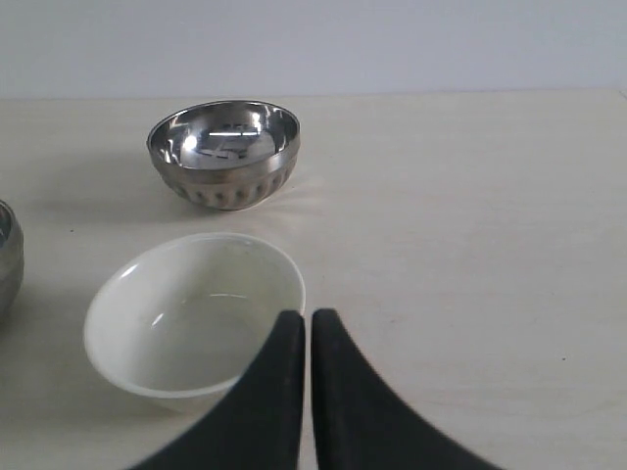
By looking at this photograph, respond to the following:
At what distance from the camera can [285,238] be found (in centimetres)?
41.9

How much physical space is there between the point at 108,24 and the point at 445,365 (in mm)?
584

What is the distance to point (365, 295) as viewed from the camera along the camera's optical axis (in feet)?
1.19

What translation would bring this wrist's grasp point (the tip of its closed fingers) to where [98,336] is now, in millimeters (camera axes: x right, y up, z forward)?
(-120, -37, 155)

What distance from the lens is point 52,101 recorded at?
27.00 inches

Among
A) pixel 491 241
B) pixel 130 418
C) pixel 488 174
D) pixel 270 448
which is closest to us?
pixel 270 448

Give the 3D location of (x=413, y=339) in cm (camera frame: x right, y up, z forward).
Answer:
(6.9, -8.4, 32.7)

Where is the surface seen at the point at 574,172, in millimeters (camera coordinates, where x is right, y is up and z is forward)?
(266, 42, 493)

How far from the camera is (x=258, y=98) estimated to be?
683 mm

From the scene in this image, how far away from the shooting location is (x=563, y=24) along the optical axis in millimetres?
610

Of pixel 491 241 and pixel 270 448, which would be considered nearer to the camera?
pixel 270 448

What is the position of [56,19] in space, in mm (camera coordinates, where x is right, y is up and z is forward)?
(-329, 252, 627)

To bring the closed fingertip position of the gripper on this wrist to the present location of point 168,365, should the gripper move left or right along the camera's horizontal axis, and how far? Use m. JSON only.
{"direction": "left", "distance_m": 0.091}

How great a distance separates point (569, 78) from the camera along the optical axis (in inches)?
25.75

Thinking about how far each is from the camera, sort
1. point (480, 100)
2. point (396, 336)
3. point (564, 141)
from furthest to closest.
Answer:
point (480, 100)
point (564, 141)
point (396, 336)

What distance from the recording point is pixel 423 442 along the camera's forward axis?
0.07 m

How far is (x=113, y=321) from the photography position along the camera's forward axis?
29.6cm

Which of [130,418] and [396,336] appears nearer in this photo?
[130,418]

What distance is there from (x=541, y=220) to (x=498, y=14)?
311 millimetres

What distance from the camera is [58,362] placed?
31.9cm

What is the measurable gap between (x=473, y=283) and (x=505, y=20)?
0.40m

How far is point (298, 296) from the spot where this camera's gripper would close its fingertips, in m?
0.17

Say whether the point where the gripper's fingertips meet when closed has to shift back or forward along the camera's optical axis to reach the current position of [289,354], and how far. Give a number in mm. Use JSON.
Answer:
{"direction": "back", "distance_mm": 28}

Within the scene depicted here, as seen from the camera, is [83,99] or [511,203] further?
[83,99]

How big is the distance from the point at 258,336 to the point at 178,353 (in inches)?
2.06

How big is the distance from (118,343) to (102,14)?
0.49 meters

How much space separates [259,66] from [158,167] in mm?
311
